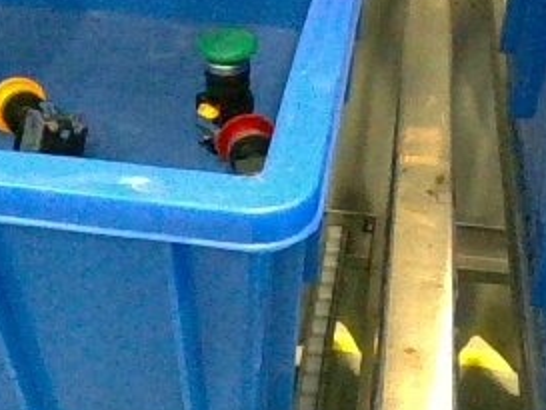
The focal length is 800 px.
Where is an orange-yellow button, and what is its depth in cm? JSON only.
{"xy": [19, 103], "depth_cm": 53.1}
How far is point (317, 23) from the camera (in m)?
0.315
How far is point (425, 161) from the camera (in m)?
0.460
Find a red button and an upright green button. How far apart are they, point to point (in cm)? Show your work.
Red button: at (243, 129), depth ≈ 52.3 cm
Upright green button: at (225, 51), depth ≈ 54.6 cm
Offset in the image plane ≈ 6.0 cm
Depth offset = 54.6 - 52.3 = 2.3 cm
Distance = sqrt(offset in the image plane^2 + depth offset^2) = sqrt(6.0^2 + 2.3^2) = 6.4 cm
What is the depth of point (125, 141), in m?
0.551
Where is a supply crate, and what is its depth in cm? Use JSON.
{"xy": [69, 207], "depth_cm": 22.5}
